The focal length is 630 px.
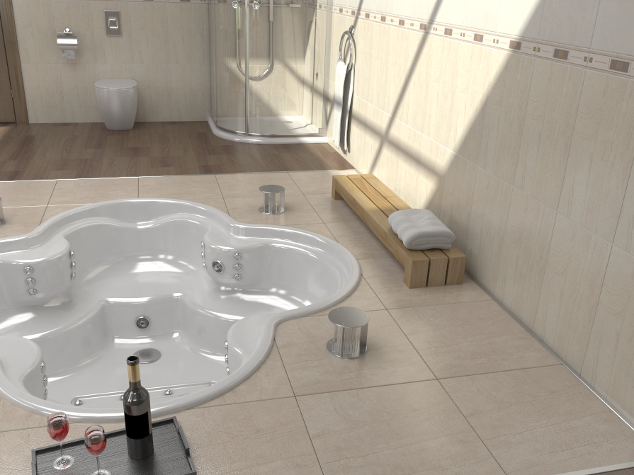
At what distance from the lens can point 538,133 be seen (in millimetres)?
2369

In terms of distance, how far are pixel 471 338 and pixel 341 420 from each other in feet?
2.41

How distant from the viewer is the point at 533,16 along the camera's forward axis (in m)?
2.36

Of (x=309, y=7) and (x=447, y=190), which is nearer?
(x=447, y=190)

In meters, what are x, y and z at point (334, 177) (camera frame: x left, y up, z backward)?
(-0.10, 0.37, -3.84)

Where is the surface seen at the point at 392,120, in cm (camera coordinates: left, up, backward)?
(-45, 70, -379)

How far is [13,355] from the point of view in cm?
226

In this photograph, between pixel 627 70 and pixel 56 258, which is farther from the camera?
pixel 56 258

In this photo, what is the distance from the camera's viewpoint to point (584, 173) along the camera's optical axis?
83.9 inches

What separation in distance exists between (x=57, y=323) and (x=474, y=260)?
2065 millimetres

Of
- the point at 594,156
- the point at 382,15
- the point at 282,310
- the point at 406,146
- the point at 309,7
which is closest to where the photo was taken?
the point at 594,156

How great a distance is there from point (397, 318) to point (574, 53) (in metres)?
1.16

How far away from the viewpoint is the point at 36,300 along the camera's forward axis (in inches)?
123

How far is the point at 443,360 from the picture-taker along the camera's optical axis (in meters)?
2.26

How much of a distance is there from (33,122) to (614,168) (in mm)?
4889

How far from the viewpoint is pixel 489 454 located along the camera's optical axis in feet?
5.94

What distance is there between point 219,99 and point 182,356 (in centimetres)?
258

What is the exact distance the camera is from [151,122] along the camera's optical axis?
5.64 m

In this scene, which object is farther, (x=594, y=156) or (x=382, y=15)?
(x=382, y=15)

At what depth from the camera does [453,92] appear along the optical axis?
3.01 m

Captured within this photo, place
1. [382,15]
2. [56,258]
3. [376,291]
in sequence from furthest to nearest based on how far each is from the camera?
1. [382,15]
2. [56,258]
3. [376,291]

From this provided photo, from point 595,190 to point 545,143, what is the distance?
0.32 metres

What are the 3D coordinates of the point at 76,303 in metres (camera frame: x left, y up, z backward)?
(1.28, -0.35, -3.31)
